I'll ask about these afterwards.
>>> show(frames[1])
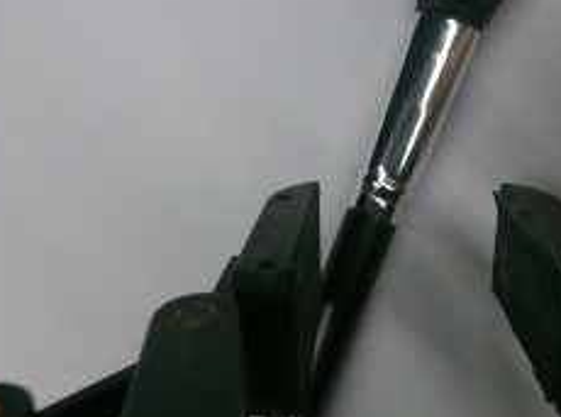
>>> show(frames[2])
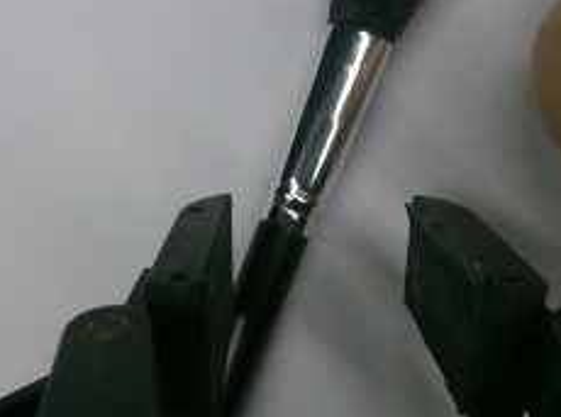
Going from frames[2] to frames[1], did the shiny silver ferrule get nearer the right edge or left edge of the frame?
Right edge
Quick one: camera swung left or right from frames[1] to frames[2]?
Right
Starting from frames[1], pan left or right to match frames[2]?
Right
